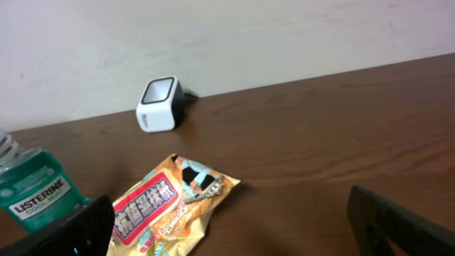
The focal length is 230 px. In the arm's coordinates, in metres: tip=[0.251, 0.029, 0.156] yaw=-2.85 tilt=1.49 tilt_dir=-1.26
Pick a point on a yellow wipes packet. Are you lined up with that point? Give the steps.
Yellow wipes packet: at (165, 207)
Where the gripper would land if lowered straight down: below the image
Error right in the image ≈ -0.100 m
Error up in the image ≈ 0.119 m
Image right, in the arm's axes = (cos(yaw), sin(yaw)) = (cos(-2.85), sin(-2.85)) = (-0.958, -0.287)
Image up, in the arm's axes = (-sin(yaw), cos(yaw)) = (0.287, -0.958)
Move = error right * image right + error up * image up = -0.100 * (-0.958, -0.287) + 0.119 * (0.287, -0.958) = (0.130, -0.085) m
Goal = tip + move = (0.251, 0.029) + (0.130, -0.085) = (0.381, -0.056) m
Distance to move = sqrt(0.130^2 + (-0.085)^2) = 0.155 m
Lined up (within 0.02 m)? 0.155 >= 0.02, so no
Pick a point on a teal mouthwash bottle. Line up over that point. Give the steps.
Teal mouthwash bottle: at (40, 195)
Where the gripper would land if lowered straight down: below the image
Error right in the image ≈ -0.239 m
Error up in the image ≈ 0.125 m
Image right, in the arm's axes = (cos(yaw), sin(yaw)) = (cos(-2.85), sin(-2.85)) = (-0.958, -0.287)
Image up, in the arm's axes = (-sin(yaw), cos(yaw)) = (0.287, -0.958)
Move = error right * image right + error up * image up = -0.239 * (-0.958, -0.287) + 0.125 * (0.287, -0.958) = (0.265, -0.051) m
Goal = tip + move = (0.251, 0.029) + (0.265, -0.051) = (0.516, -0.022) m
Distance to move = sqrt(0.265^2 + (-0.051)^2) = 0.270 m
Lined up before the move (within 0.02 m)? 0.270 >= 0.02, so no
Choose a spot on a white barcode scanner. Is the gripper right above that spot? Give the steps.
White barcode scanner: at (161, 103)
Where the gripper would land if lowered straight down: below the image
Error right in the image ≈ -0.167 m
Error up in the image ≈ 0.393 m
Image right, in the arm's axes = (cos(yaw), sin(yaw)) = (cos(-2.85), sin(-2.85)) = (-0.958, -0.287)
Image up, in the arm's axes = (-sin(yaw), cos(yaw)) = (0.287, -0.958)
Move = error right * image right + error up * image up = -0.167 * (-0.958, -0.287) + 0.393 * (0.287, -0.958) = (0.273, -0.329) m
Goal = tip + move = (0.251, 0.029) + (0.273, -0.329) = (0.524, -0.300) m
Distance to move = sqrt(0.273^2 + (-0.329)^2) = 0.428 m
Lined up (within 0.02 m)? 0.428 >= 0.02, so no
